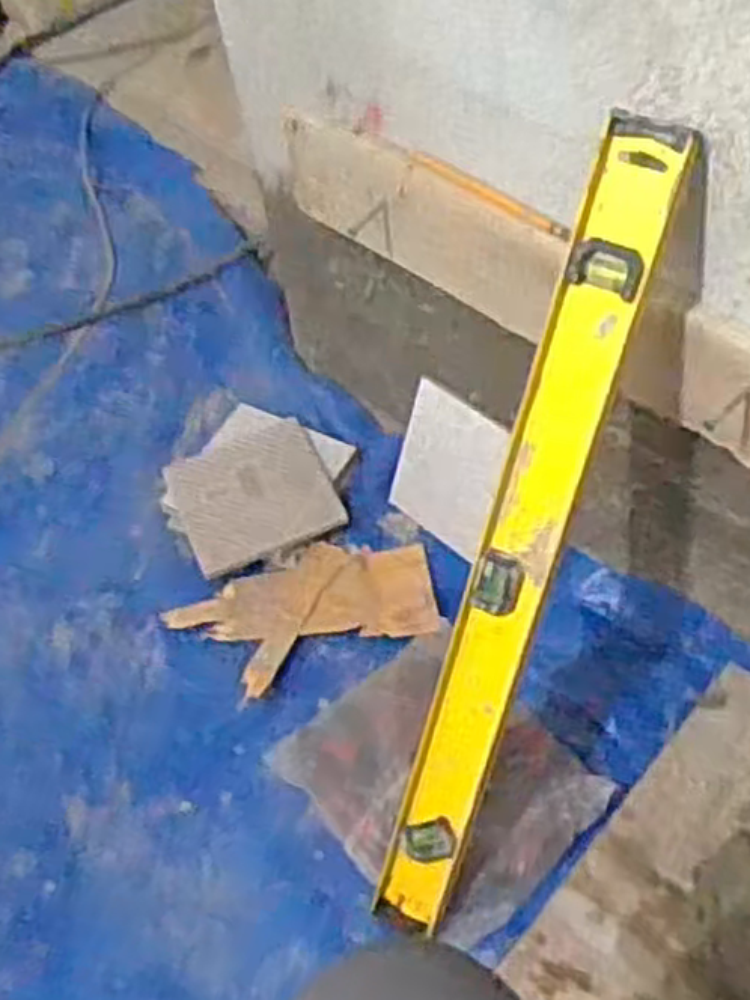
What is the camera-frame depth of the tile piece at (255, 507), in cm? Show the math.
Opposite edges: (176, 530), (325, 464)
Physical size across the view ≈ 16.4 cm
Size in pixels = √((325 - 176)² + (530 - 464)²) = 163 px
Focal length ≈ 1060 px
Distance = focal length · physical size / size in pixels = 1060 · 16.4 / 163 = 106.7 cm
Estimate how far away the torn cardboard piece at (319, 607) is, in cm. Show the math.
Opposite edges: (184, 629), (415, 544)
Physical size across the view ≈ 23.1 cm
Size in pixels = √((415 - 184)² + (629 - 544)²) = 246 px
Distance = focal length · physical size / size in pixels = 1060 · 23.1 / 246 = 99.5 cm
